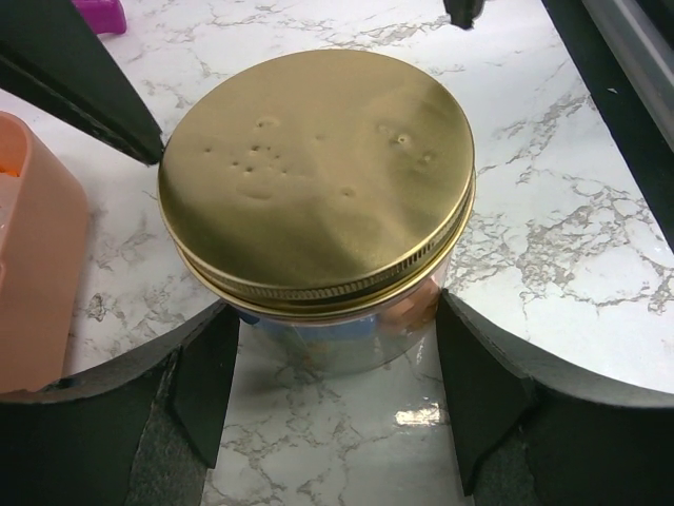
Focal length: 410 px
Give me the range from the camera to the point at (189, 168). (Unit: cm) I'd say 10.5 centimeters.
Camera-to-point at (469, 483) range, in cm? 11.2 centimeters from the camera.
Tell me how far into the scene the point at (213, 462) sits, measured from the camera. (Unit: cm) The depth is 11.6 centimeters.
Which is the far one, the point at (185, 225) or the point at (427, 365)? Looks like the point at (427, 365).
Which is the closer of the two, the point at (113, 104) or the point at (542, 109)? The closer one is the point at (113, 104).
